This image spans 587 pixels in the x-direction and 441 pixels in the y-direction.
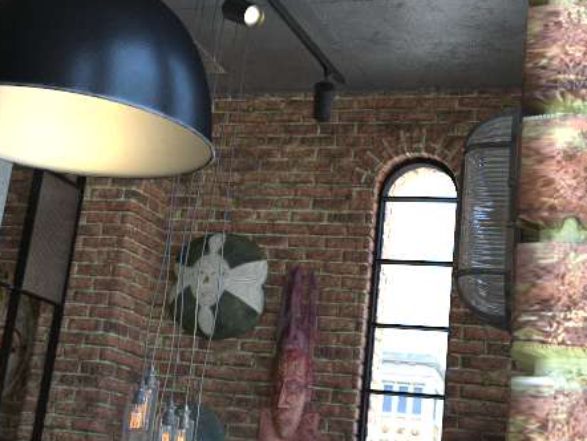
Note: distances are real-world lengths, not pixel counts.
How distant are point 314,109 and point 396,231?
37.1 inches

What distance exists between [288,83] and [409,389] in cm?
162

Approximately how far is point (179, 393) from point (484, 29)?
2.31 m

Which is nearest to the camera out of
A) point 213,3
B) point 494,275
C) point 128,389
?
point 494,275

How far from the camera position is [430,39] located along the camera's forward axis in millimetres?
5187

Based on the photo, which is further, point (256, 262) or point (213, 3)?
point (256, 262)

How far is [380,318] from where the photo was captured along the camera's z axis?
18.8ft

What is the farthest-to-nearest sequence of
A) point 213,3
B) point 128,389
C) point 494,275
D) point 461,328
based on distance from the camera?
1. point 128,389
2. point 461,328
3. point 213,3
4. point 494,275

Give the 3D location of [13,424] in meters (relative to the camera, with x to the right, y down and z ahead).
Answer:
(-1.43, 1.04, 6.13)

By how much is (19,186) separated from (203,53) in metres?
1.74

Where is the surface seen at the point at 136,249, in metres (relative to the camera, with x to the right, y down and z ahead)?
(-0.78, 0.14, 5.84)

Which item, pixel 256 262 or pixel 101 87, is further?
pixel 256 262

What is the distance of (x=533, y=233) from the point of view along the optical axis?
64cm

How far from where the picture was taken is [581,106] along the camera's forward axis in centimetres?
62

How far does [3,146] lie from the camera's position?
7.33ft

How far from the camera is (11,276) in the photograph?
628 cm

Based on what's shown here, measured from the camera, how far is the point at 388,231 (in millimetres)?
5836

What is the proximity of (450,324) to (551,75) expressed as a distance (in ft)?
16.2

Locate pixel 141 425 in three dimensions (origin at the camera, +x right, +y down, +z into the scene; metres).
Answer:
(-0.51, 0.69, 4.06)

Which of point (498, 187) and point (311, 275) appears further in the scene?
point (311, 275)

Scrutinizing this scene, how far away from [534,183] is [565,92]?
2.0 inches

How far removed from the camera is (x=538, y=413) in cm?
57

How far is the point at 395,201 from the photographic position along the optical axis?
5864 mm
